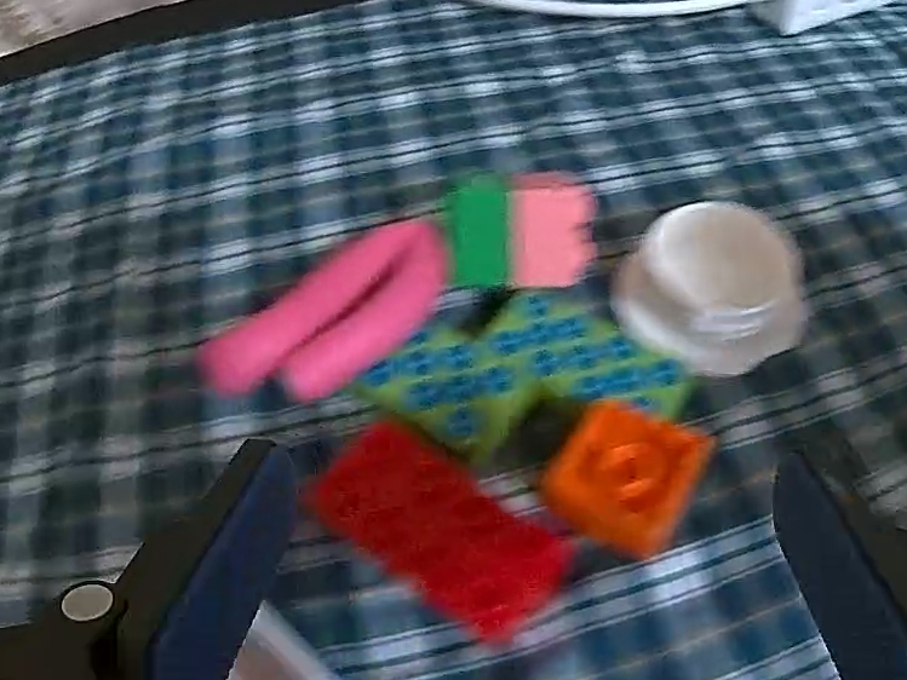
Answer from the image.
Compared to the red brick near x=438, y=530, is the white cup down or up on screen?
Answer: up
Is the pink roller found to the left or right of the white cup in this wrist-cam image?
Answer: left
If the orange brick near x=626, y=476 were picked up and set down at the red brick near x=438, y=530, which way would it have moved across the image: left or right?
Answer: left
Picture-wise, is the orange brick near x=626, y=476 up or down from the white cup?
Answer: down
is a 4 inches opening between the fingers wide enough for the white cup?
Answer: yes
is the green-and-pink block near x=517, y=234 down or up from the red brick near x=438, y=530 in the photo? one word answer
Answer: up
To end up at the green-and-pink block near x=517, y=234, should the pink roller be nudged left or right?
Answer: right
